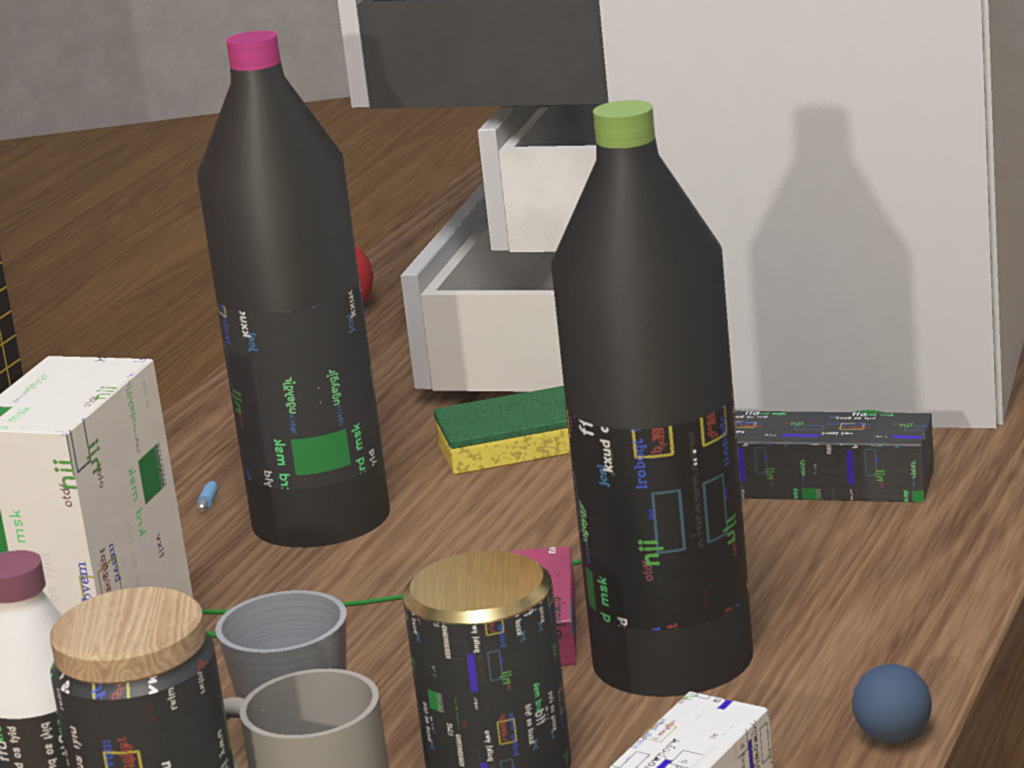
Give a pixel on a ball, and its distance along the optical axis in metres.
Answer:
(891, 703), 1.274 metres

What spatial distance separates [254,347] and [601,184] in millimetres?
328

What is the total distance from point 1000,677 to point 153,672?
48.6 centimetres

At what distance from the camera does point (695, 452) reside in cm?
131.6

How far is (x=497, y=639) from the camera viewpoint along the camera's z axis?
123.9cm

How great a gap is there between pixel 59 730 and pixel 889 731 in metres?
0.41

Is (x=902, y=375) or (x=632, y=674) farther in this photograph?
(x=902, y=375)

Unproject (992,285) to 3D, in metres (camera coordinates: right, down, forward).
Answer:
(0.301, -0.062, 1.611)

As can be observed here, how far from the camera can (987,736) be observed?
254.0 cm

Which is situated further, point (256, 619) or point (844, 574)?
point (844, 574)

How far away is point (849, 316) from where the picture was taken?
64.49 inches

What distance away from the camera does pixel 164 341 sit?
3.83 meters

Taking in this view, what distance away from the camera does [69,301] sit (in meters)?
4.04

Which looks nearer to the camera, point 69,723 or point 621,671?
point 69,723

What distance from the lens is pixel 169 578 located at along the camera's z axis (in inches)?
56.35

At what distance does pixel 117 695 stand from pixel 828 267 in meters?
0.65

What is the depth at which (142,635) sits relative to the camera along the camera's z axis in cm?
115.9

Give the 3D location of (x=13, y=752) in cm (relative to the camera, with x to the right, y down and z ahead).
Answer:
(-23.5, 17.4, 121.6)
